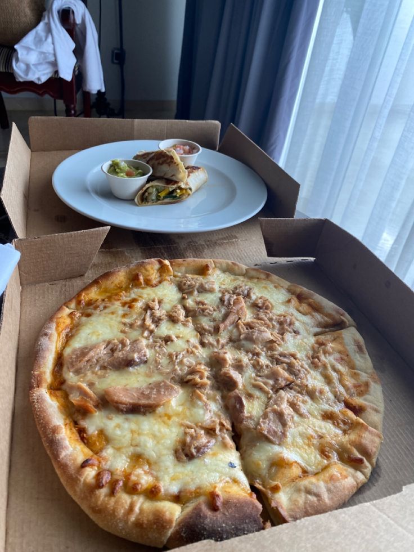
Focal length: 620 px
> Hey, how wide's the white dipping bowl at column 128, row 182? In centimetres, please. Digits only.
5.8
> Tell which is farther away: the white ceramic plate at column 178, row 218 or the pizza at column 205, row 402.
white ceramic plate
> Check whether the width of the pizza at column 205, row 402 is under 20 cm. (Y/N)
N
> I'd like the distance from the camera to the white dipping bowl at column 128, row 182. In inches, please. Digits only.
32.1
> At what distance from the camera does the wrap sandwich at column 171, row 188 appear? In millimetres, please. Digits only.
840
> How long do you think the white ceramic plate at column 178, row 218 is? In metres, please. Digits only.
0.291
